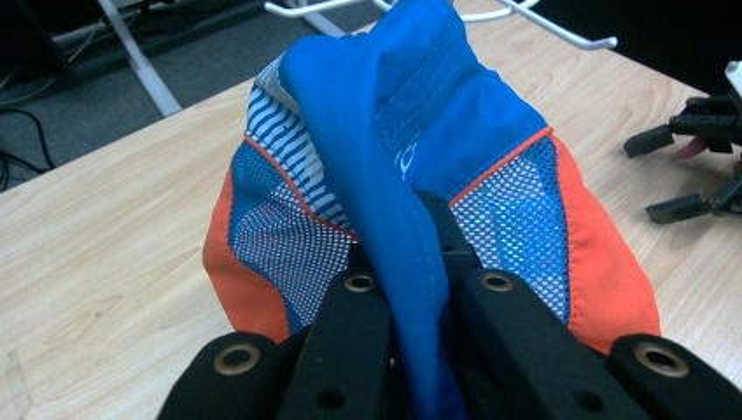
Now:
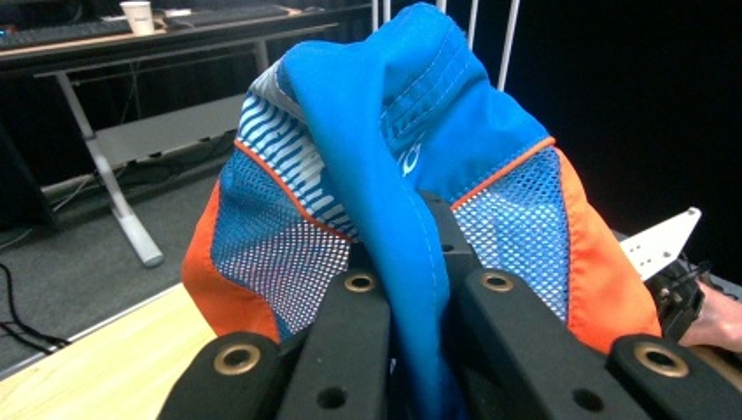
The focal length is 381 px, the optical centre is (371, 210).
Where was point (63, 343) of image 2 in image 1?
hidden
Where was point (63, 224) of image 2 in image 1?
[82, 76]
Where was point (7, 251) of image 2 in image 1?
[34, 101]
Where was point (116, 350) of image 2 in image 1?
[96, 179]
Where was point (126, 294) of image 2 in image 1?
hidden
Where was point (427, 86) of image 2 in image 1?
moved
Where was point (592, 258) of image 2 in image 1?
moved
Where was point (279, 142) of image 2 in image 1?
moved
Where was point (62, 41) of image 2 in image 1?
out of view
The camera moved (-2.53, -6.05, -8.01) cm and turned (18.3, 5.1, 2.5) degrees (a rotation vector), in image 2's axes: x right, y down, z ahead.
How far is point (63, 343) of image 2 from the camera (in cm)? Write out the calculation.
Same point in image 1: hidden, so can't triangulate
Depth by eye ≈ 112.5 cm
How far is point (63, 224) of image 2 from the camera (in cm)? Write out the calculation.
Same point in image 1: (82, 76)
Lens distortion: small
Corrected for the turn = (82, 76) rotated by (-18.3, -5.1, -2.5) degrees = (40, 211)
Shift in x = 40 - 63 = -23 px
Pixels from centre = 40 - 371 = -331 px
Depth = (focal length · move right - pixels from centre · move ahead) / shift = (381 · (-2.53) - (-331) · (-8.01)) / (-23) = (-963.93 - 2651.31) / (-23) = -3615.24 / (-23) = 157.2 cm
